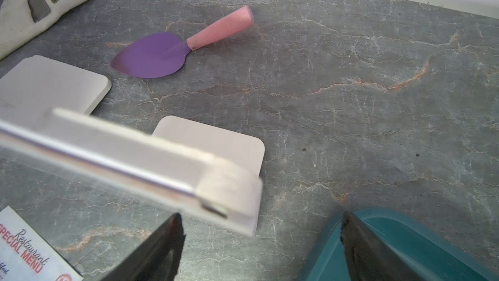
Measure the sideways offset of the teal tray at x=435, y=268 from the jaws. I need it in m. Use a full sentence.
The lateral shift required before the jaws line up with the teal tray at x=435, y=268 is 0.182 meters right.
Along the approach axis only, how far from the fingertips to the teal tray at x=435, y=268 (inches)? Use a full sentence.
The gripper's remaining advance to be level with the teal tray at x=435, y=268 is 2.0 inches.
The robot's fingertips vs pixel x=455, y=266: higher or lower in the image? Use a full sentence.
The robot's fingertips are higher in the image.
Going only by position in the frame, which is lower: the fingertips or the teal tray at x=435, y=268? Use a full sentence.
In the frame, the teal tray at x=435, y=268 appears lower than the fingertips.
